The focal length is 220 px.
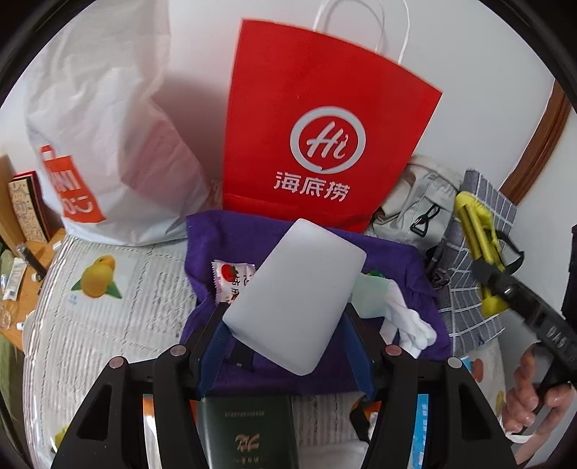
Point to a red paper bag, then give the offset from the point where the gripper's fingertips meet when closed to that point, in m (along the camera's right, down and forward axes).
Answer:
[325, 126], offset (0.042, -0.165, 0.075)

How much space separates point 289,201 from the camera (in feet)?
0.957

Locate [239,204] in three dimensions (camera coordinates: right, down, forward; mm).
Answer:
(-63, -64, 297)

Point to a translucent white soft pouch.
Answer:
[296, 296]

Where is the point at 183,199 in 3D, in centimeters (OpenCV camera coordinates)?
(-12.5, -6.2, 24.6)

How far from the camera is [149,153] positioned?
16.5 centimetres

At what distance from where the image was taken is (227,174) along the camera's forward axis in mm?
259

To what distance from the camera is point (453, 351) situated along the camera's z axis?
0.792ft

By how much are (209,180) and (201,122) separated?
98 millimetres

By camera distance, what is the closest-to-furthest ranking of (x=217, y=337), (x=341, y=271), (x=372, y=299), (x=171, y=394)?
(x=171, y=394) → (x=217, y=337) → (x=341, y=271) → (x=372, y=299)

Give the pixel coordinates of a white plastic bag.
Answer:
(101,144)

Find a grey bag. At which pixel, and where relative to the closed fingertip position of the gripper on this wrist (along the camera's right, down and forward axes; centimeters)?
[415,206], offset (21.8, -10.9, 19.0)

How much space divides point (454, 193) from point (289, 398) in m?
0.370

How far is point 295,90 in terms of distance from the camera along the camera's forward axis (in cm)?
17.4

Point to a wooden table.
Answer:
[26,283]

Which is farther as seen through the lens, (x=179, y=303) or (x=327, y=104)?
(x=179, y=303)

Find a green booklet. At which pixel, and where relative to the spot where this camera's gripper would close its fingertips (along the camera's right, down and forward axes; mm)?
(249,433), offset (-27, 106, -5)

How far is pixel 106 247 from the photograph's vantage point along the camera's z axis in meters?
0.240

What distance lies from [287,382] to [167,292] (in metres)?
0.170

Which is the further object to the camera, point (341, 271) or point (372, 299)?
point (372, 299)

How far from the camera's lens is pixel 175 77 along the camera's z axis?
221mm

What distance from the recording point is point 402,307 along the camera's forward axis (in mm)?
249

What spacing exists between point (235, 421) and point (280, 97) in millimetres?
287
